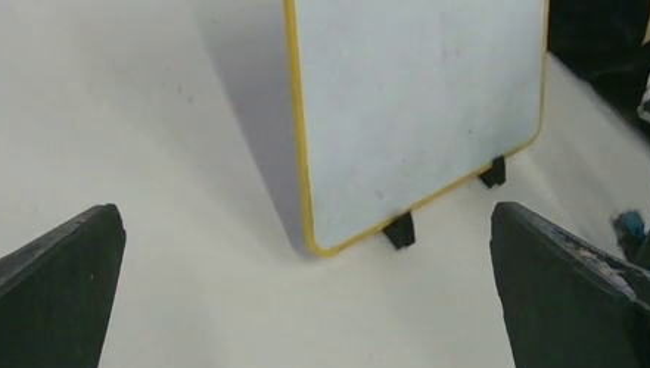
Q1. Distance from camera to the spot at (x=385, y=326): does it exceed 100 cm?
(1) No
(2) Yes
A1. 1

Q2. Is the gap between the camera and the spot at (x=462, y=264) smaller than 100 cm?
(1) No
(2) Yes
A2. 2

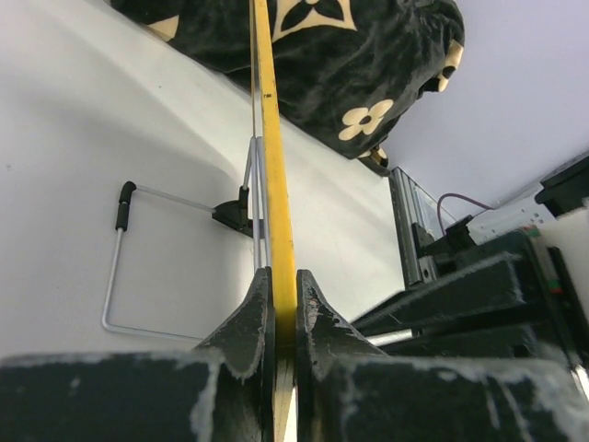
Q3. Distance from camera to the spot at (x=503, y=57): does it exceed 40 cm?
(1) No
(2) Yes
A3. 2

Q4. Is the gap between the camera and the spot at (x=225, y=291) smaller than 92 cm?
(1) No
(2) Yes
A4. 2

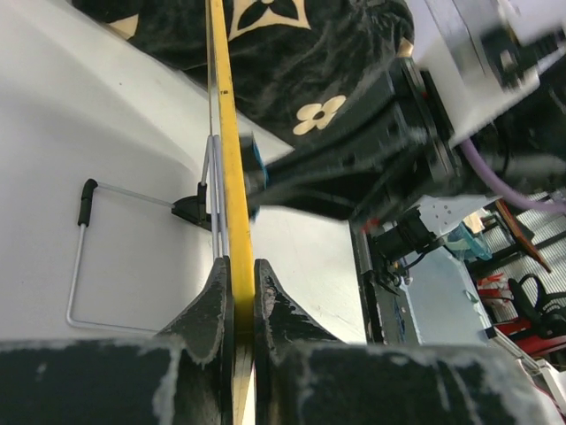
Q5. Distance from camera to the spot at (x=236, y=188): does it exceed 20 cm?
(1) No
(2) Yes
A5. 1

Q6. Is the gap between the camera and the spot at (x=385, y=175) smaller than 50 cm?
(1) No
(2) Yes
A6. 2

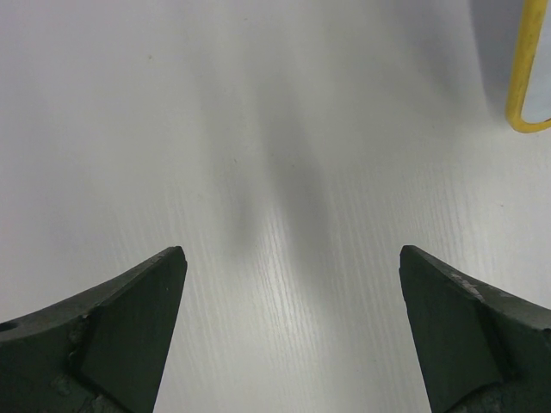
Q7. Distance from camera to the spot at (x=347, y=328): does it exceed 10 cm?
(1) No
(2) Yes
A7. 2

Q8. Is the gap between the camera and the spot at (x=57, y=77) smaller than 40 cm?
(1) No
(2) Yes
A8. 2

